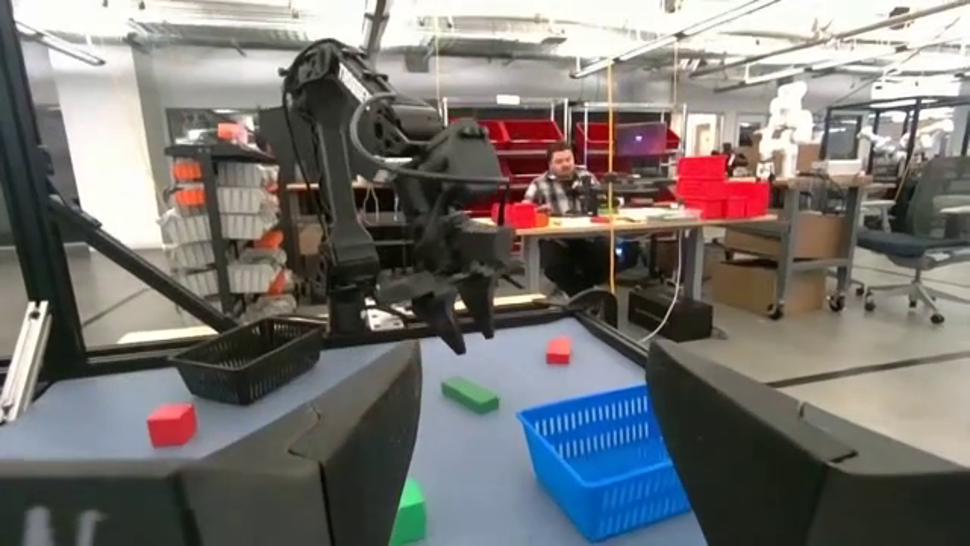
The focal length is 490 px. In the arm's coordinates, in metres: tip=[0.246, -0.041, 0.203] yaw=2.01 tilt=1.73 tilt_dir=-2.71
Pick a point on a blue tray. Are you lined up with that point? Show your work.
Blue tray: pixel (597, 452)
Where the gripper would land, going straight down: below the picture
Offset right in the picture ≈ 0.081 m
Offset up in the picture ≈ 0.288 m
Picture right, in the arm's axes = (cos(yaw), sin(yaw)) = (cos(2.01), sin(2.01)) = (-0.425, 0.905)
Picture up, in the arm's axes = (-sin(yaw), cos(yaw)) = (-0.905, -0.425)
Move = offset right × picture right + offset up × picture up = 0.081 × (-0.425, 0.905) + 0.288 × (-0.905, -0.425) = (-0.295, -0.049) m
Target = tip + move = (0.246, -0.041) + (-0.295, -0.049) = (-0.049, -0.090) m
Length of the move = √((-0.295)² + (-0.049)²) = 0.299 m
Lined up (within 0.02 m)? 0.299 ≥ 0.02, so no
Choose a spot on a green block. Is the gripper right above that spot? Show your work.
Green block: pixel (459, 389)
Where the gripper would land, going straight down: below the picture
Offset right in the picture ≈ -0.047 m
Offset up in the picture ≈ 0.402 m
Picture right, in the arm's axes = (cos(yaw), sin(yaw)) = (cos(2.01), sin(2.01)) = (-0.425, 0.905)
Picture up, in the arm's axes = (-sin(yaw), cos(yaw)) = (-0.905, -0.425)
Move = offset right × picture right + offset up × picture up = -0.047 × (-0.425, 0.905) + 0.402 × (-0.905, -0.425) = (-0.344, -0.213) m
Target = tip + move = (0.246, -0.041) + (-0.344, -0.213) = (-0.098, -0.254) m
Length of the move = √((-0.344)² + (-0.213)²) = 0.405 m
Lined up (within 0.02 m)? 0.405 ≥ 0.02, so no
